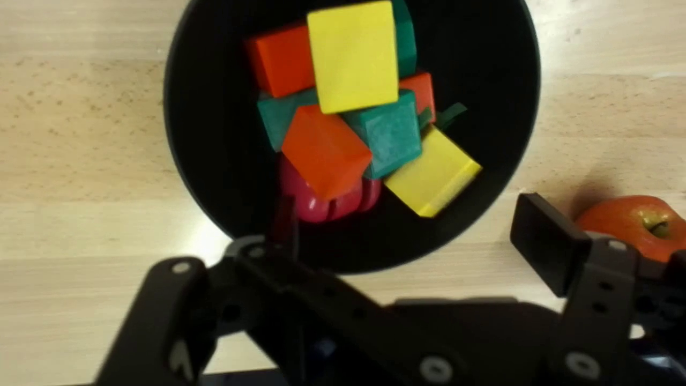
Judging by the image, how wide do you think the orange block @ 324,153 is? 4.2 centimeters
Tell which is farther away: the tilted yellow block @ 431,171 or the orange block @ 324,153. the tilted yellow block
What's the depth of the green block @ 394,134 in this frame? 18.3 centimeters
